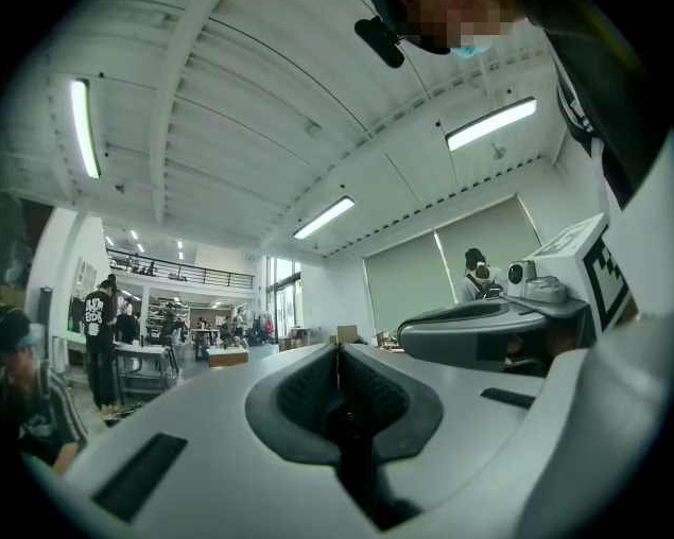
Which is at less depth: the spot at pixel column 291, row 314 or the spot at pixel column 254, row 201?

Looking at the spot at pixel column 291, row 314 and the spot at pixel column 254, row 201, what sits nearer the lens is the spot at pixel column 254, row 201.

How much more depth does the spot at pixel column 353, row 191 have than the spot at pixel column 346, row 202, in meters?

Subtracting the depth of the spot at pixel column 346, row 202 from that of the spot at pixel column 353, row 191 gives 0.35 metres.

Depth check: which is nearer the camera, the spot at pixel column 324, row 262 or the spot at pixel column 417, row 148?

In the comparison between the spot at pixel column 324, row 262 and the spot at pixel column 417, row 148, the closer to the camera is the spot at pixel column 417, row 148.

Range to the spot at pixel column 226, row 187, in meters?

The spot at pixel column 226, row 187 sits 1.88 metres from the camera.

